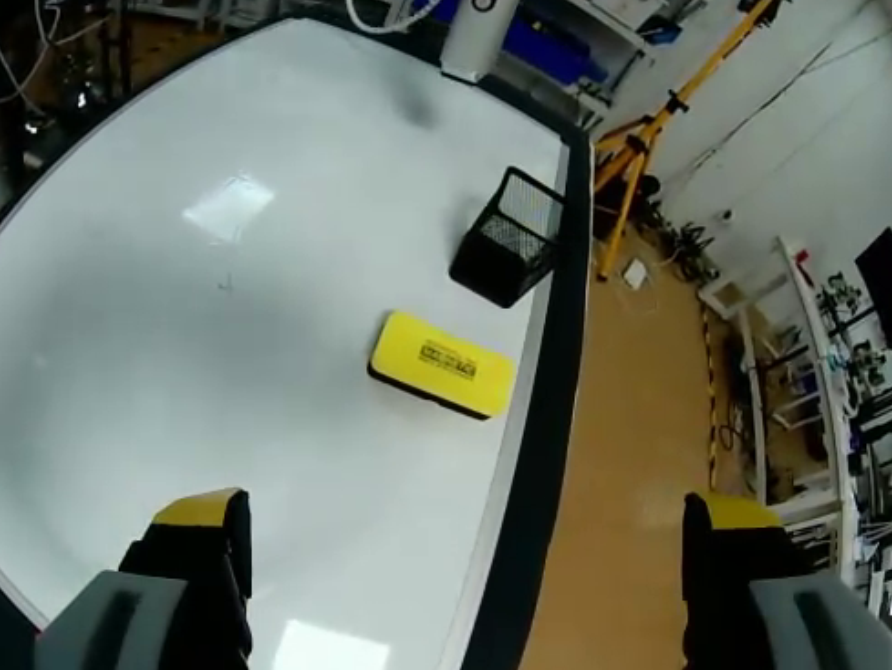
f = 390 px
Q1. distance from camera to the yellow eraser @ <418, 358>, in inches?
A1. 11.3 in

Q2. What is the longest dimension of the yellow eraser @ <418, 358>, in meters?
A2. 0.111 m

